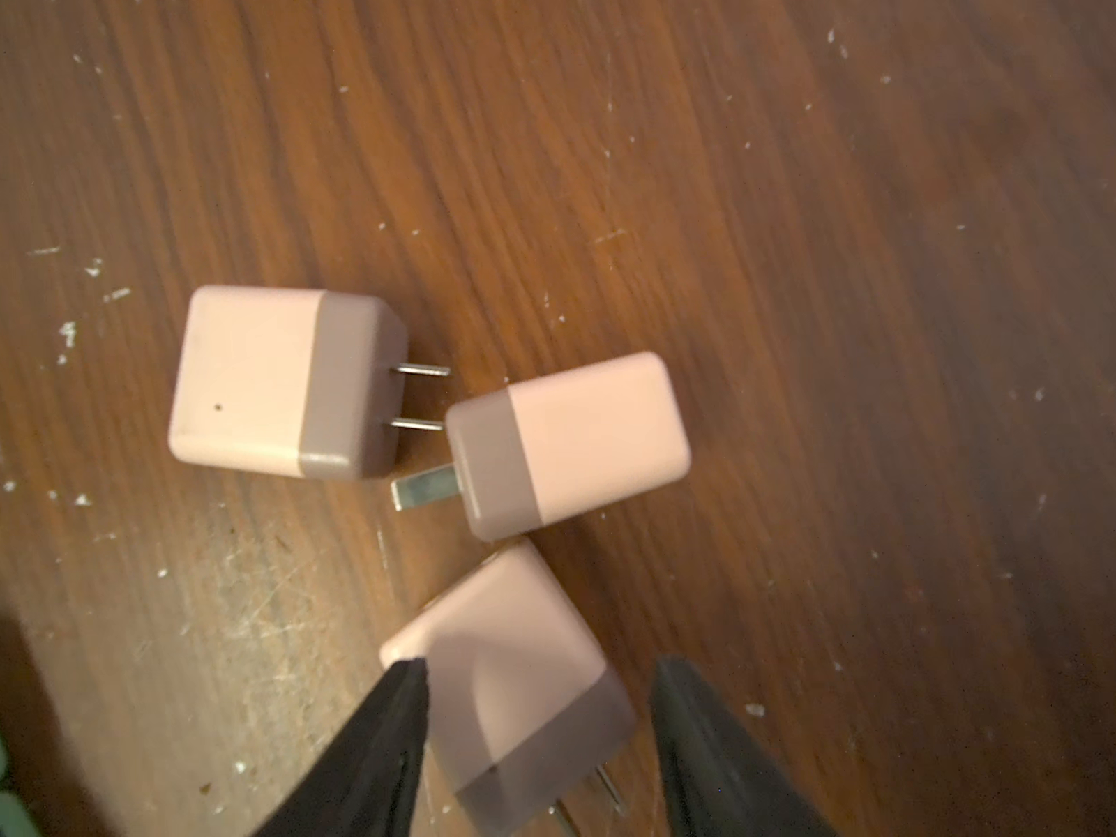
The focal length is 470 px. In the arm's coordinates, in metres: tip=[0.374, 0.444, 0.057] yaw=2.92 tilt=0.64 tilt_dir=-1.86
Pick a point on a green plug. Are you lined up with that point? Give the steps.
Green plug: pixel (0, 812)
Going straight down, the gripper lands at: (519, 688)
Offset right in the picture ~ -0.127 m
Offset up in the picture ~ -0.036 m
Picture right, in the arm's axes = (cos(yaw), sin(yaw)) = (cos(2.92), sin(2.92)) = (-0.976, 0.220)
Picture up, in the arm's axes = (-sin(yaw), cos(yaw)) = (-0.220, -0.976)
Move = offset right * picture right + offset up * picture up = -0.127 * (-0.976, 0.220) + (-0.036) * (-0.220, -0.976) = (0.132, 0.007) m
New position = tip + move = (0.374, 0.444) + (0.132, 0.007) = (0.506, 0.451) m
Distance to move = sqrt(0.132**2 + 0.007**2) = 0.132 m
Lined up (within 0.02 m)? 0.132 >= 0.02, so no
